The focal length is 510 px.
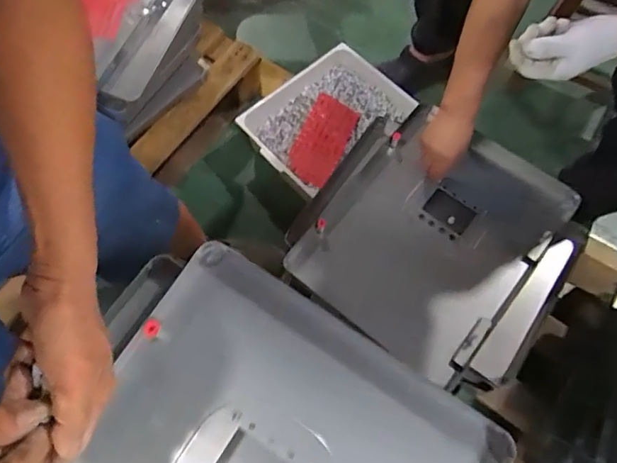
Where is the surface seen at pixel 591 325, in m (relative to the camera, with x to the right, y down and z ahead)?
(0.550, 0.183, 1.074)

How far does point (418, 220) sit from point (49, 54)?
78.9cm

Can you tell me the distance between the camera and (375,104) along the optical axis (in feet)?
4.242

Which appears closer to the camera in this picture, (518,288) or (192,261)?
(192,261)

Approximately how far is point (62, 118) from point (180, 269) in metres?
0.273

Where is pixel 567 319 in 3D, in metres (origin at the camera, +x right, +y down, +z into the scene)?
(0.523, 0.177, 1.111)

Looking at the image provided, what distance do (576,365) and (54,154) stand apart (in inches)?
38.56

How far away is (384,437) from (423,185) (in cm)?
57.0

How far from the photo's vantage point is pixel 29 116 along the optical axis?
0.294 meters

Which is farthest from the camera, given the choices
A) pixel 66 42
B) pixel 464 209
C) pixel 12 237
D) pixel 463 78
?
pixel 464 209

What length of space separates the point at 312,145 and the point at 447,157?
14.16 inches

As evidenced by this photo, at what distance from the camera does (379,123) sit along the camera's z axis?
3.624 feet

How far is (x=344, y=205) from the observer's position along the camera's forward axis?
1001mm

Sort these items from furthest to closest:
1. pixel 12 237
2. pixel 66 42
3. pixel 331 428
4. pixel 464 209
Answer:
pixel 464 209
pixel 331 428
pixel 12 237
pixel 66 42

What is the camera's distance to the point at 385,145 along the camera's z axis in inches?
41.32

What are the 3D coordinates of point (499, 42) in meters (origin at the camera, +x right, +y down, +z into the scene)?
(0.300, -0.302, 0.841)

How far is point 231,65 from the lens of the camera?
3.882 ft

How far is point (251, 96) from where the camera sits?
1323mm

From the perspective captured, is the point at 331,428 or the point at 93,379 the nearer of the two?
the point at 93,379

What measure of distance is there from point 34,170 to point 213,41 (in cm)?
106.3

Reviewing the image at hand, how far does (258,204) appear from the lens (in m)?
1.315

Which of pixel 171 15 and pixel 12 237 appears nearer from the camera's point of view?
pixel 12 237

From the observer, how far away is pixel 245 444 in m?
0.516
